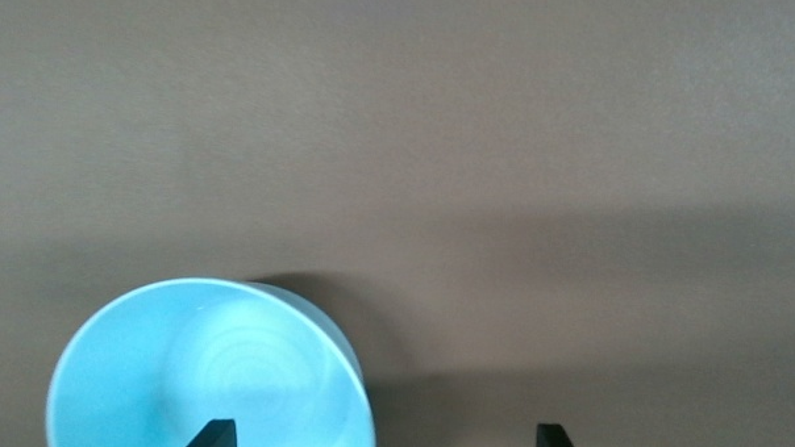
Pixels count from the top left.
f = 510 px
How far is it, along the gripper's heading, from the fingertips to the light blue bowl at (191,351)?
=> 5.7 cm
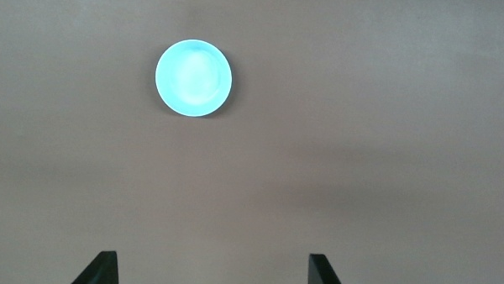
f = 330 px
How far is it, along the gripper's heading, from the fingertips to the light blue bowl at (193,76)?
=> 40.5 cm
